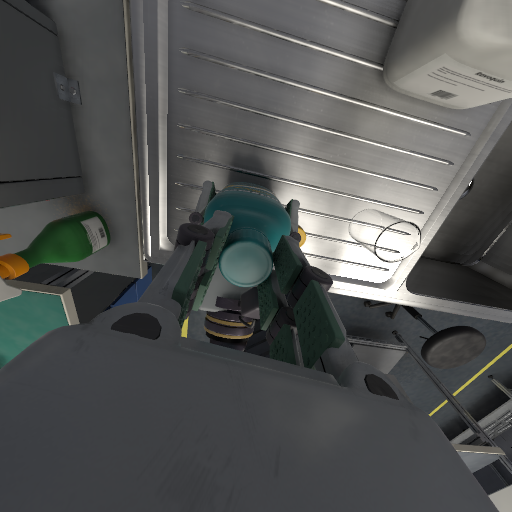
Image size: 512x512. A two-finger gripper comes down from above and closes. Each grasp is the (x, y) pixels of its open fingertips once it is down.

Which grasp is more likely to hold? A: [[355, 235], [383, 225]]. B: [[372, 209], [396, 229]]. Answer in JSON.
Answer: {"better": "B", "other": "slips"}

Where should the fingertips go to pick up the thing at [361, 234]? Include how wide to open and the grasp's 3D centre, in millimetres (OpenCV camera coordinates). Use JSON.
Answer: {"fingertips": [[357, 250], [393, 207]], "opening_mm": 84, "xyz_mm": [201, -44, 319]}

